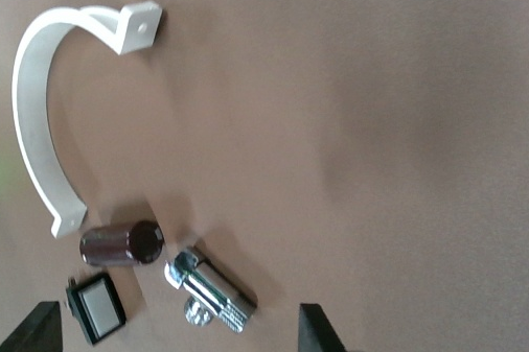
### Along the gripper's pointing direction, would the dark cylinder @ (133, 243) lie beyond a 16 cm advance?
no

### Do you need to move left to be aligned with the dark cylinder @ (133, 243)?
yes

